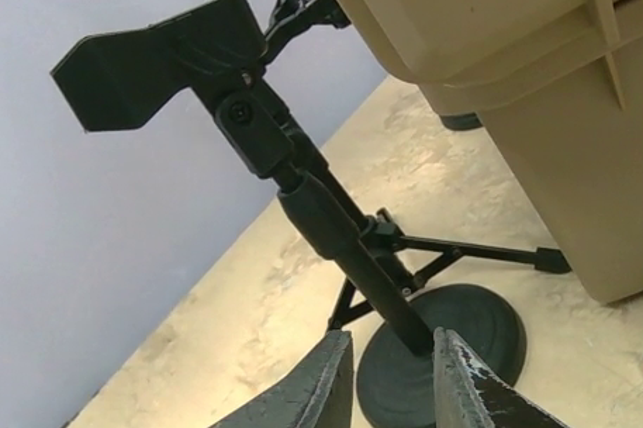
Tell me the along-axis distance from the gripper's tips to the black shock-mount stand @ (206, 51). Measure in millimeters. Approximately 155mm.
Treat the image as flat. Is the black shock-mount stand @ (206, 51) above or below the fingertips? Above.
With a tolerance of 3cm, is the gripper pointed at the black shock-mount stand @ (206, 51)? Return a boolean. False
